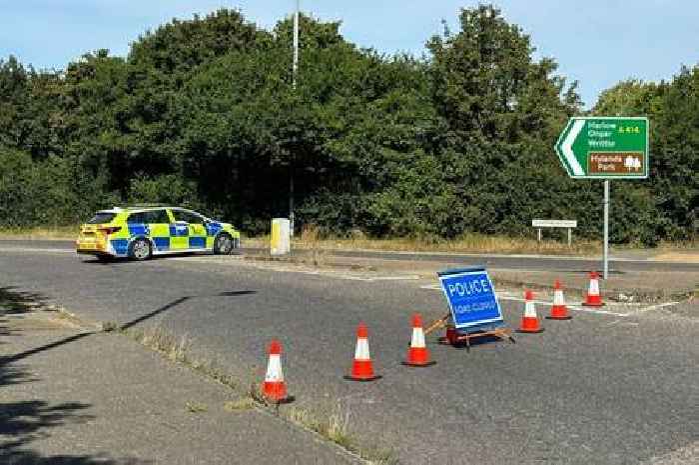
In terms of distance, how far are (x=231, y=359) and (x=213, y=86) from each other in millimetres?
29286

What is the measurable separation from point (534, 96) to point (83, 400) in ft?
104

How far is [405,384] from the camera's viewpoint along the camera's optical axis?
335 inches

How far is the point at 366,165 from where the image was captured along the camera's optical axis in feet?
114

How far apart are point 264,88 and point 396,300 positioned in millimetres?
22200

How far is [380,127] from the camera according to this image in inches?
1374

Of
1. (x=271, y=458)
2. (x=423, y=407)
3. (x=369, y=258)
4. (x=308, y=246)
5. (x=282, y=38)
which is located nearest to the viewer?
(x=271, y=458)

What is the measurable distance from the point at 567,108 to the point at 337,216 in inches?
488

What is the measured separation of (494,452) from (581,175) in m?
13.3

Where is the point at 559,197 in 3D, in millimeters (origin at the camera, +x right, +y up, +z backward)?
(7284, 1211, -30969)

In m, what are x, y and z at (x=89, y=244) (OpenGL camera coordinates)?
(-7.03, -0.32, -24.14)

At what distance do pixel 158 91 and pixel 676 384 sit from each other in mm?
35566

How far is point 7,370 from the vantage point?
28.4 ft

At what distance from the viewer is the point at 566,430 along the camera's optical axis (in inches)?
266

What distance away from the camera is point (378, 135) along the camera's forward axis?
34812mm

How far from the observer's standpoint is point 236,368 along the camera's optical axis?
9.21 m

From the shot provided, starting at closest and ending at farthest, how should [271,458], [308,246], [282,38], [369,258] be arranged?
[271,458] < [369,258] < [308,246] < [282,38]

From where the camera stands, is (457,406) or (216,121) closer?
(457,406)

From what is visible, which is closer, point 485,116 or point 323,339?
point 323,339

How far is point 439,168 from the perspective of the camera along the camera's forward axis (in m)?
34.3

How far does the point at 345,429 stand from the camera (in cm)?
650

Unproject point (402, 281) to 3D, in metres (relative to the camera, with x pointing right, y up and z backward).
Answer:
(1.14, -1.04, -19.00)

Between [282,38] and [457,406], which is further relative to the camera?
[282,38]
